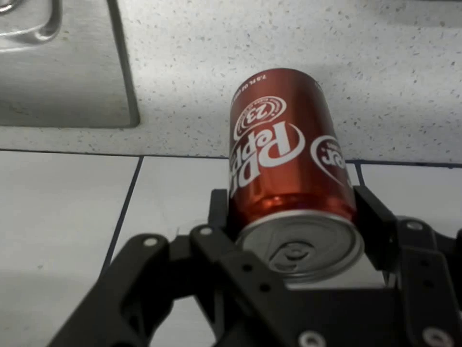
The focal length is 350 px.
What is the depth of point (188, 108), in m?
0.295
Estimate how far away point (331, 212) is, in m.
0.134
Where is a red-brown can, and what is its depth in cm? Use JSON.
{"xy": [292, 206], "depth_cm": 13.4}
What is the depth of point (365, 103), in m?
0.278
